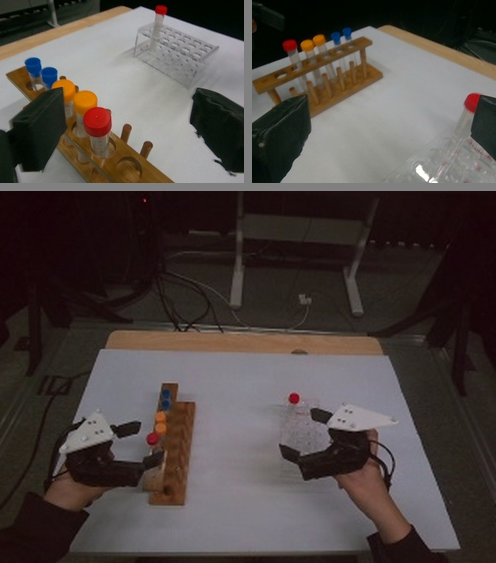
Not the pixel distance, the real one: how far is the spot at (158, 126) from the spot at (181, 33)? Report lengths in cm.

About 23.0 centimeters.

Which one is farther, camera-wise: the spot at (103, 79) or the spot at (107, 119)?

The spot at (103, 79).

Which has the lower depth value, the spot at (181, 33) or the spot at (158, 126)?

The spot at (158, 126).

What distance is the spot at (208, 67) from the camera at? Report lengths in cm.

About 41.7 centimeters.

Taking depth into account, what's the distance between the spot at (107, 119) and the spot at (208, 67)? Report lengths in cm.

About 37.7 centimeters.

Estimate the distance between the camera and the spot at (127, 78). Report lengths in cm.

About 35.9 centimeters.

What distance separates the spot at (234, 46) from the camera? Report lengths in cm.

About 50.7 centimeters.

